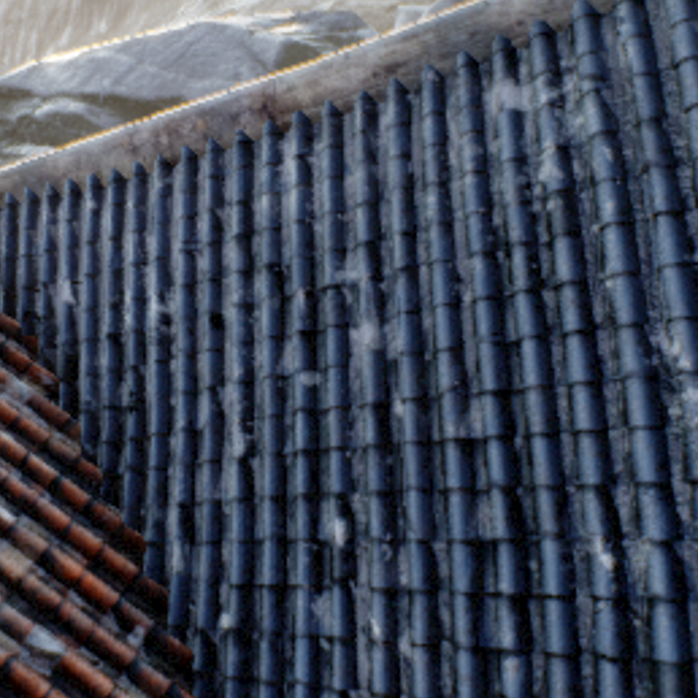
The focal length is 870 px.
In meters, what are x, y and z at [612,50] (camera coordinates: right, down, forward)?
(1.10, -1.29, 3.78)

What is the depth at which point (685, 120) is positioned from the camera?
3570mm

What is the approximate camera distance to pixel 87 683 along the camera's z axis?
3.96 metres

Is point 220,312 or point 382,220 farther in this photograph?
point 220,312

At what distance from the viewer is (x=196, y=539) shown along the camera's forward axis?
4.42 metres

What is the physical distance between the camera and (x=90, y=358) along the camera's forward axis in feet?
16.3

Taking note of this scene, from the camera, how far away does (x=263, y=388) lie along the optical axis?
4336 mm

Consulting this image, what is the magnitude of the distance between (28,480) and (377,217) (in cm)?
234

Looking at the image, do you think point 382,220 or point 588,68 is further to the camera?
point 382,220

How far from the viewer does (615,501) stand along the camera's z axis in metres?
3.52

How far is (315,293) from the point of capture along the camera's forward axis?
4.31 m

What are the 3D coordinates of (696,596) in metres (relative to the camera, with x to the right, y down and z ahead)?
(1.18, 0.84, 3.36)

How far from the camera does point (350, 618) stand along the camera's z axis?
392cm

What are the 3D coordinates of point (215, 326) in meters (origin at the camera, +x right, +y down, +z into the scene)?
(-0.73, -0.13, 4.55)

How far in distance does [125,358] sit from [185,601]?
1.38 m

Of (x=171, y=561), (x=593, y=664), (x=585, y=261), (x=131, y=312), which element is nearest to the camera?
(x=593, y=664)

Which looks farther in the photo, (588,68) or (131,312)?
(131,312)

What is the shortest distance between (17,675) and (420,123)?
10.3 ft

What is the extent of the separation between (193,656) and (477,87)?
301 cm

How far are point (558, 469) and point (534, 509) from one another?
0.19m

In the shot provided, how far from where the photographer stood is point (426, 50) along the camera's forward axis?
415 centimetres

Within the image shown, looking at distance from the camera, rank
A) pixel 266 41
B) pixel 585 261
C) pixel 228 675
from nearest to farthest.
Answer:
pixel 585 261
pixel 228 675
pixel 266 41

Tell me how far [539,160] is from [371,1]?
4042 cm
